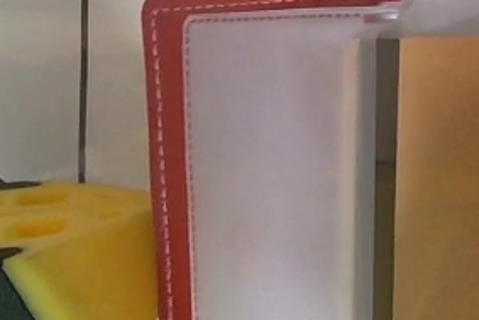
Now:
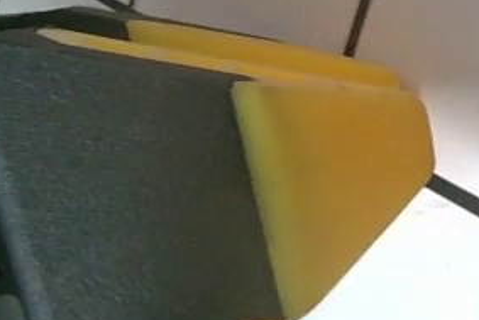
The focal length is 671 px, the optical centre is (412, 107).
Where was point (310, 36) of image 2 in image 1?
[58, 161]
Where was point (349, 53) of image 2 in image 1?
[82, 172]
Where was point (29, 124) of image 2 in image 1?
out of view
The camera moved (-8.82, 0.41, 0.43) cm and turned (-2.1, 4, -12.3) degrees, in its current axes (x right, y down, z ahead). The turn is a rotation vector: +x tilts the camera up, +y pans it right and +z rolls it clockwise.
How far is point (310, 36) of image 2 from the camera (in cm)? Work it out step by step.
In image 1: (58, 161)
Lens distortion: small
Corrected for the turn = (58, 161) rotated by (2.1, -4, 12.3) degrees = (-5, 53)
Parallax in x = -5 - 310 = -315 px
Pixels from centre = -5 - 412 = -417 px
Depth = (focal length * move right - pixels from centre * move ahead) / parallax = (671 * (-8.82) - (-417) * 0.43) / (-315) = (-5918.22 - (-179.31)) / (-315) = -5738.91 / (-315) = 18.2 cm
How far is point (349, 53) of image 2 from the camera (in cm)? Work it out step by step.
In image 1: (82, 172)
Lens distortion: small
Corrected for the turn = (82, 172) rotated by (2.1, -4, 12.3) degrees = (18, 70)
Parallax in x = 18 - 349 = -331 px
Pixels from centre = 18 - 412 = -394 px
Depth = (focal length * move right - pixels from centre * move ahead) / parallax = (671 * (-8.82) - (-394) * 0.43) / (-331) = (-5918.22 - (-169.42)) / (-331) = -5748.8 / (-331) = 17.4 cm
